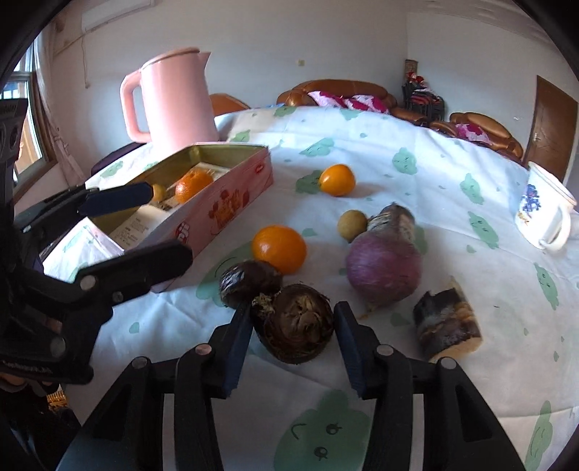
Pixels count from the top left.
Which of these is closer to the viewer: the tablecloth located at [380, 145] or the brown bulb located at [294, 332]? The brown bulb
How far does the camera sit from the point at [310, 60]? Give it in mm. Approximately 2133 millimetres
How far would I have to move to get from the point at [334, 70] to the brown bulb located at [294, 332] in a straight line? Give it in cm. Approximately 348.0 centimetres
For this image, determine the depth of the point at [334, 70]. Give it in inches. Approximately 92.8 inches
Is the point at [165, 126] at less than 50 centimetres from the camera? Yes
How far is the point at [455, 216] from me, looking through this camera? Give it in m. Approximately 0.208 metres
